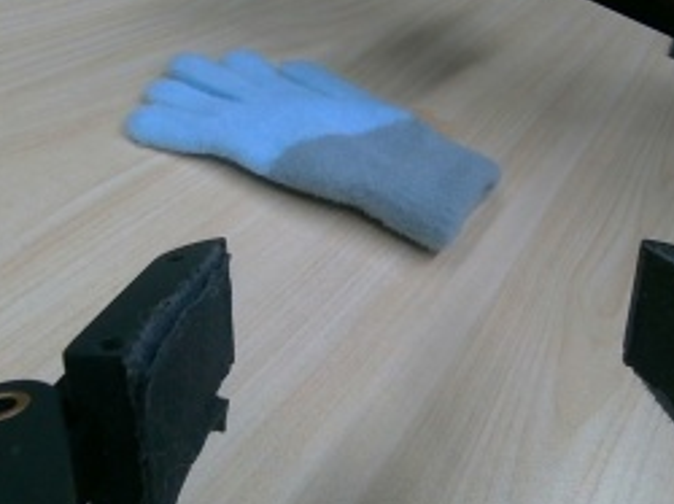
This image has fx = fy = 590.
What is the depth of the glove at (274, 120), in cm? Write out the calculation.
True size ≈ 13.2 cm
Opposite edges: (160, 79), (481, 196)
Apparent size = √((481 − 160)² + (196 − 79)²) = 342 px
Distance = focal length × true size / apparent size = 590 × 13.2 / 342 = 22.8 cm
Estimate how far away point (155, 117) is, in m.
0.210
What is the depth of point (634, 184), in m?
0.264
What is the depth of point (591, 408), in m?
0.171
